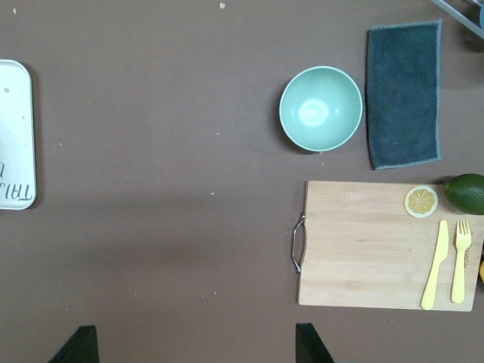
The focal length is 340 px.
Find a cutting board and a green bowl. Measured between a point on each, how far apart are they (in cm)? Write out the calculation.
Cutting board: at (367, 252), depth ≈ 62.1 cm
Green bowl: at (320, 104), depth ≈ 57.1 cm
Difference across the image ≈ 27.8 cm
Depth difference = 62.1 − 57.1 = 5.0 cm
Distance = √(difference across the image² + depth difference²) = √(27.8² + 5.0²) = 28.2 cm
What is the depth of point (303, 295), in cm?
63.9
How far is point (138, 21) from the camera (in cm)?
56.8
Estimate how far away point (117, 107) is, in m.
0.594
